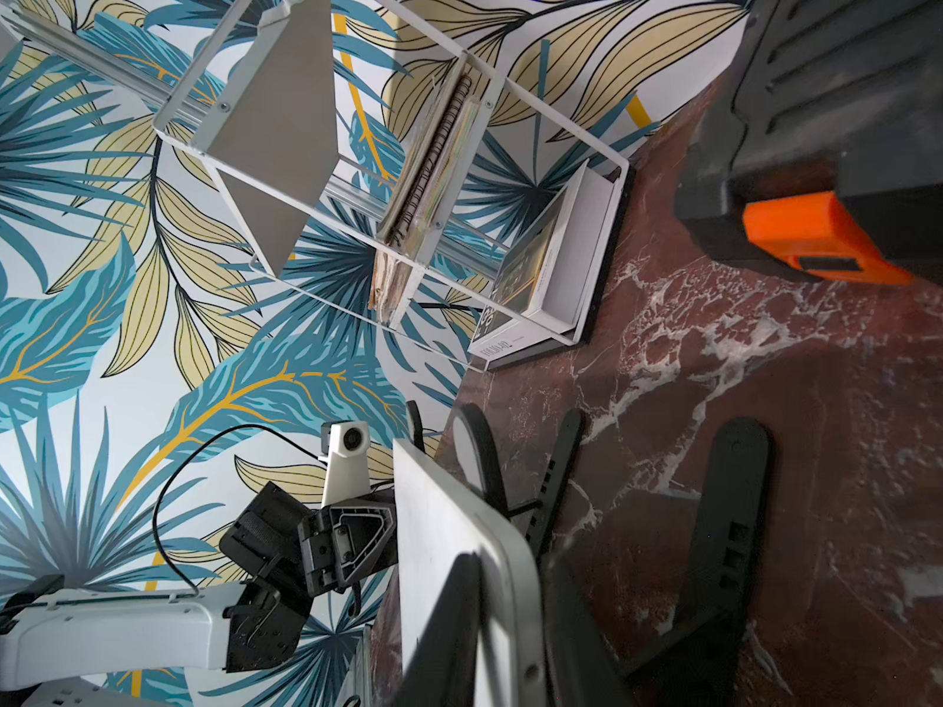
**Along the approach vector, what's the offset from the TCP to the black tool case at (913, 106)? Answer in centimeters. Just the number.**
5

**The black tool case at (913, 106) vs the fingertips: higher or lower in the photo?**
higher

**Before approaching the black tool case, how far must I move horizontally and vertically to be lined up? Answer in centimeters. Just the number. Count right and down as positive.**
(10, -9)

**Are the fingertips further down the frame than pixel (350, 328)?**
yes

